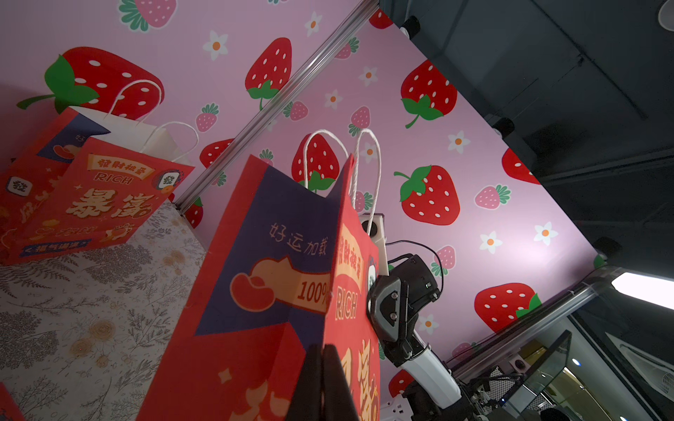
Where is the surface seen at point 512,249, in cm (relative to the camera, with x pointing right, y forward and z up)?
(51.0, 65.3, -8.2)

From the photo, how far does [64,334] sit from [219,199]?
1.791ft

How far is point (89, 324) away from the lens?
1.390ft

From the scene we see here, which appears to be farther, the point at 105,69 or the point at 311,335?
the point at 105,69

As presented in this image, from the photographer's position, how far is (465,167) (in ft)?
2.19

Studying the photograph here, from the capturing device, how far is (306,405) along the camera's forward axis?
0.201 feet

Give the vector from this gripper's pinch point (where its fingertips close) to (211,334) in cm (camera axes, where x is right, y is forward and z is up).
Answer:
(-5.1, 0.7, 0.3)

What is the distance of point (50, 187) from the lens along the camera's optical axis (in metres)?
0.39

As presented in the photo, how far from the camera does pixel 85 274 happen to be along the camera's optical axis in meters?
0.47

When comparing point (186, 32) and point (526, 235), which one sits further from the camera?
point (526, 235)

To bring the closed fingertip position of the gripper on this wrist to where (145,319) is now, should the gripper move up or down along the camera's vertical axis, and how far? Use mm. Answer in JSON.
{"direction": "down", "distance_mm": 152}

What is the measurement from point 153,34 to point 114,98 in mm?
145

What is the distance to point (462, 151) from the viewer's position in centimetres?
67.0

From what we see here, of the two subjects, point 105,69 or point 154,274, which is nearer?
point 105,69

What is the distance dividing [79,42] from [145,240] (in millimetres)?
424

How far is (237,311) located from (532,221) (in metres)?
0.80

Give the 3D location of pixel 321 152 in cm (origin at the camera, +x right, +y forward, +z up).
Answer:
(-2.7, 77.9, 20.5)

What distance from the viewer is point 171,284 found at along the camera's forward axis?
0.61 metres

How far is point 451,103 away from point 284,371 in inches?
30.63

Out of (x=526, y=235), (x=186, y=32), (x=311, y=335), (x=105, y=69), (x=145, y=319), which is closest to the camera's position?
(x=311, y=335)

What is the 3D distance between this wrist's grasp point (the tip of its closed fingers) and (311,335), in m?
0.009

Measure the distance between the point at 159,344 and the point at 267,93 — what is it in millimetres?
692

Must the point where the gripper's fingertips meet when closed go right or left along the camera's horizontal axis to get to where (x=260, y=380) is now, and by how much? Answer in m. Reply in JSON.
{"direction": "left", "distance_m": 0.028}

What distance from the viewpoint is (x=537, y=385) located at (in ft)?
1.82

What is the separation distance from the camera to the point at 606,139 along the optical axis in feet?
5.95

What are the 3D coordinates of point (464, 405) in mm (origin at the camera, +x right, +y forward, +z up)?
(245, 422, -315)

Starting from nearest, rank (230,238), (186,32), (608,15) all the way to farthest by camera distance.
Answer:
(230,238), (186,32), (608,15)
